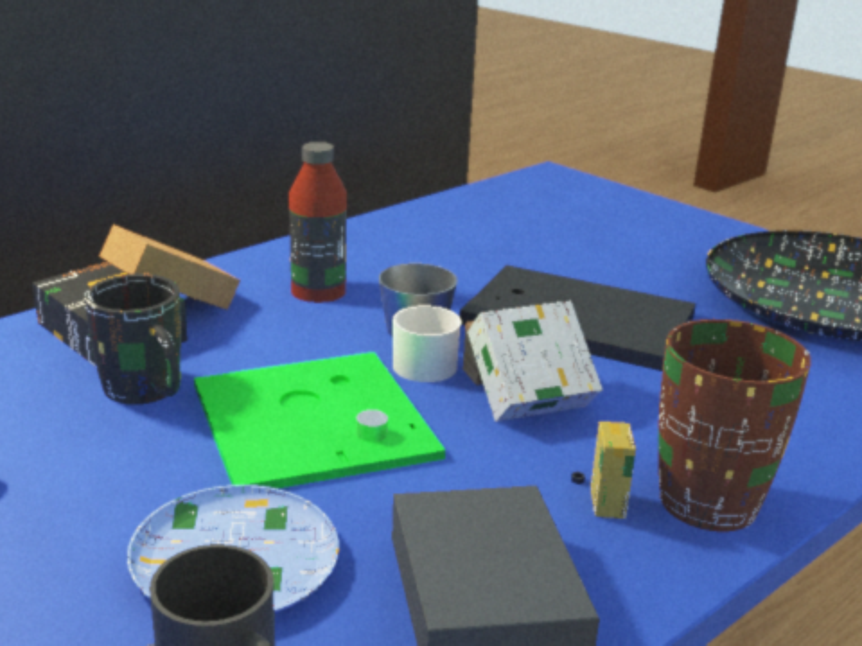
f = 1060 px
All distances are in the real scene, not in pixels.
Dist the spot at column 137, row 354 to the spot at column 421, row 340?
9.5 inches
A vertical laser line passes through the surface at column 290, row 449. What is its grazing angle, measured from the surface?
90 deg
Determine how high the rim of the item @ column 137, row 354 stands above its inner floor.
3.3 inches
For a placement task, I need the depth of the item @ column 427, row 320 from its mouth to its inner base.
1.8 inches
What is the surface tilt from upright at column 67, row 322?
1 deg
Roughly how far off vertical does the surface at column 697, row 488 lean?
8 deg
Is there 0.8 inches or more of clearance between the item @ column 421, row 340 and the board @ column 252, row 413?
nope
